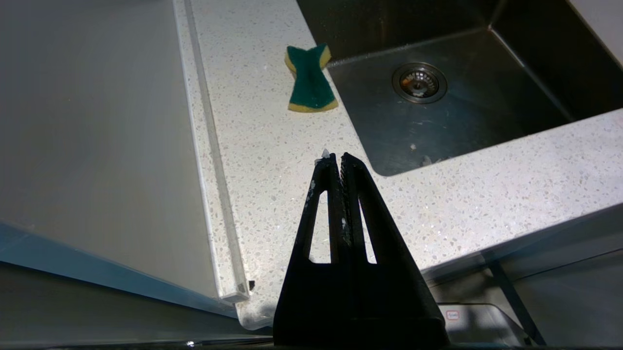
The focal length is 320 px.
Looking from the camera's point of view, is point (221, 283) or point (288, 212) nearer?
point (221, 283)

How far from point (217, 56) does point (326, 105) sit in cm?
17.2

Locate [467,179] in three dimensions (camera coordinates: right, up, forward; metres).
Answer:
(0.164, 0.004, 0.324)

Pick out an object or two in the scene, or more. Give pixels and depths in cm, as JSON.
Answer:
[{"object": "green-and-yellow sponge", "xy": [309, 80], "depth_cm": 37.4}]

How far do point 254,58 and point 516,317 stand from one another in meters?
1.045

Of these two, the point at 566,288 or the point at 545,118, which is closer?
the point at 545,118

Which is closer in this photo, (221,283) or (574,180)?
(221,283)

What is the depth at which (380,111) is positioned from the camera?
64.3cm

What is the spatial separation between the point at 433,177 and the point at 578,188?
0.494ft

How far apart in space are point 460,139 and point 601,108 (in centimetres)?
23.4

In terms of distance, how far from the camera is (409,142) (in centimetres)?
60.1

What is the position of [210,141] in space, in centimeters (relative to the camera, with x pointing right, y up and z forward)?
(-10.0, 4.3, 32.5)

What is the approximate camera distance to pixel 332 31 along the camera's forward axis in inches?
24.98

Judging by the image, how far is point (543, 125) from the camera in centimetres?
59.8

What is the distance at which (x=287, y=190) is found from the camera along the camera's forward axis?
331 mm

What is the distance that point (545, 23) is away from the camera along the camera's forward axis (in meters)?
0.604

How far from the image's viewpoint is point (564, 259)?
71.7 cm

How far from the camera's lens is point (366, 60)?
701 millimetres
